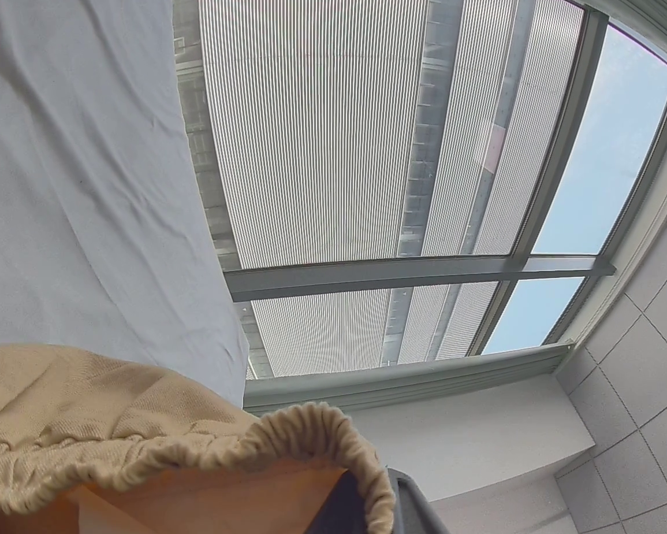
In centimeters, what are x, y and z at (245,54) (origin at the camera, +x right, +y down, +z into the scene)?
(-32.5, -76.0, 96.3)

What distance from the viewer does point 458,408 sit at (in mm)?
2048

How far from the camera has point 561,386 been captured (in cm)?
212.0

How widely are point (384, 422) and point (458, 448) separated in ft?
1.930

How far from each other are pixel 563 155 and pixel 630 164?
717 millimetres

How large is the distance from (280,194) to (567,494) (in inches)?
129.82

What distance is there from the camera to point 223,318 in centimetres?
124.6

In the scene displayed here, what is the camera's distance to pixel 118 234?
0.562 meters

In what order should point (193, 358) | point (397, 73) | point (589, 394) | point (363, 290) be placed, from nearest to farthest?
1. point (193, 358)
2. point (397, 73)
3. point (363, 290)
4. point (589, 394)

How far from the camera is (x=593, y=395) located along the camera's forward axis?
68.08 inches

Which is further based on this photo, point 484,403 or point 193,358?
point 484,403

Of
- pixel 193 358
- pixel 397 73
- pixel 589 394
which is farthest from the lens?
pixel 589 394

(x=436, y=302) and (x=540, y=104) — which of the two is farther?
(x=436, y=302)

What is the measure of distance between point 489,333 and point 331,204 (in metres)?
1.501

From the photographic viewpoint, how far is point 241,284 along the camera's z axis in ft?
4.851

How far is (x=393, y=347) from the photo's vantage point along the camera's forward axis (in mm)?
1923

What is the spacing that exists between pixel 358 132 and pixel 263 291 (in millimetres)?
840

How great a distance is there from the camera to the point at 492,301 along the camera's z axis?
1826 mm

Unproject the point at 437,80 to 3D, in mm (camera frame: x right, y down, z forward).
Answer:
(394, -767, 1086)

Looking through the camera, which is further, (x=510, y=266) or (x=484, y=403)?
(x=484, y=403)

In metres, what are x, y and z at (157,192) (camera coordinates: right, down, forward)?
(-0.469, -0.208, 0.753)

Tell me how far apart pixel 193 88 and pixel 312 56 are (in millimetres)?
440

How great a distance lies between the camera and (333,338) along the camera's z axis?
5.837 ft
